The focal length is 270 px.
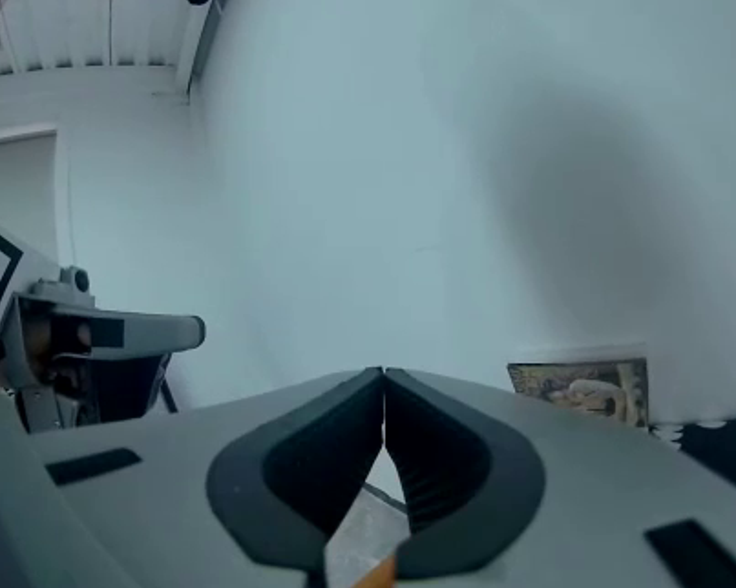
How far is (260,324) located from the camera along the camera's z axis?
5.051 ft

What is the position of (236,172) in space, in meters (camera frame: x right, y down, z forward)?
(-0.681, -0.596, 1.244)

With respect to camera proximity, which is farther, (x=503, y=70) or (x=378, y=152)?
(x=378, y=152)

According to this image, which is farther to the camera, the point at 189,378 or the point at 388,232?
the point at 189,378

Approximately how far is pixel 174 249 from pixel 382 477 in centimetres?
179.6

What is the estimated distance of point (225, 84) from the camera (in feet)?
3.783

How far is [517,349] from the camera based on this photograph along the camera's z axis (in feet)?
1.507

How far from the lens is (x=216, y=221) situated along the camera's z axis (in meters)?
1.755

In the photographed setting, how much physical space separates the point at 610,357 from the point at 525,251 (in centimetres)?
20.9

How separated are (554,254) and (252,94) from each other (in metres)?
1.244

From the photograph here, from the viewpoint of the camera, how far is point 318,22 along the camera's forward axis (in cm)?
55.0

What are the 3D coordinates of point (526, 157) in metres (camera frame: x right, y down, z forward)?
(0.240, -0.197, 0.342)

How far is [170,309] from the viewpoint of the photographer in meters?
1.631

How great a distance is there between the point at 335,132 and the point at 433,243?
404mm

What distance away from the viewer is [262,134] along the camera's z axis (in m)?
0.947

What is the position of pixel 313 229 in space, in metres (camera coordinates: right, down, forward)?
(-0.174, -0.201, 0.842)

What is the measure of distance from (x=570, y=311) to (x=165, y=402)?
1.935 meters

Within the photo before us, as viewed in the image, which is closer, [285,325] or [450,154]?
[450,154]

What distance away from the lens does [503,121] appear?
0.346 metres

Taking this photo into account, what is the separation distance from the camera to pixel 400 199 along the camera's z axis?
0.553 meters

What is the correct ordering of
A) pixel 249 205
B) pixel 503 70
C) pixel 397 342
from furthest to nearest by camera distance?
pixel 249 205, pixel 397 342, pixel 503 70

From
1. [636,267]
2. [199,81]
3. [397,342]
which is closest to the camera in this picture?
[636,267]

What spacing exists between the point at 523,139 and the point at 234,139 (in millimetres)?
1362
